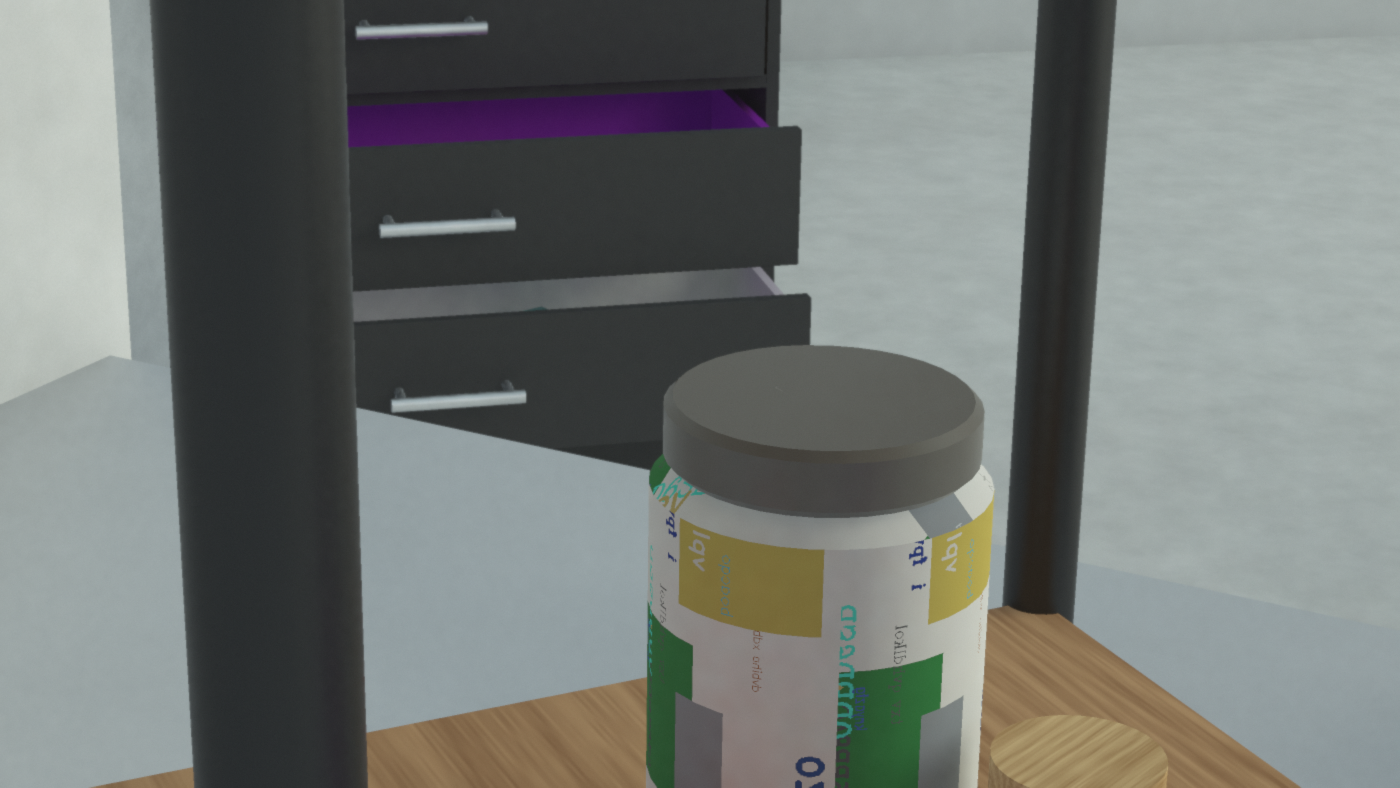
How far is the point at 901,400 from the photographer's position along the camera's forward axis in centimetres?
58.3

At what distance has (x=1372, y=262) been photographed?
10.614 feet

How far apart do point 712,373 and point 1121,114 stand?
3.368 metres

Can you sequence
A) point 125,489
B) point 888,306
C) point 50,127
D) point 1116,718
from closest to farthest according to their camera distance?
point 1116,718
point 125,489
point 50,127
point 888,306

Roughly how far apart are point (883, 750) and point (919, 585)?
38mm

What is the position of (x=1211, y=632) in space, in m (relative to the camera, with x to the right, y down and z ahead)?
(0.152, 0.071, 0.801)

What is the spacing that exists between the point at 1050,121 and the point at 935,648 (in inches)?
8.01

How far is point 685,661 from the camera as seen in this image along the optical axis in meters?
0.581

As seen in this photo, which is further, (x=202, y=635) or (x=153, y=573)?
(x=153, y=573)

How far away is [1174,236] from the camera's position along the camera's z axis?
10.903 ft

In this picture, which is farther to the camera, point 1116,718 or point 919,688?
point 1116,718

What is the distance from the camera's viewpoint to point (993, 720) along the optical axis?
71.3 cm

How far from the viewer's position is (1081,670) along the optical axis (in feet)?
2.432

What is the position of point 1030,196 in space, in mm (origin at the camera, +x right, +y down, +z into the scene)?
(91, -54, 739)

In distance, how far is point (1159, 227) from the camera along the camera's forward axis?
3.358 m

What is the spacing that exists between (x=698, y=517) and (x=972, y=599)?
63mm

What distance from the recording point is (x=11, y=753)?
28.31 inches
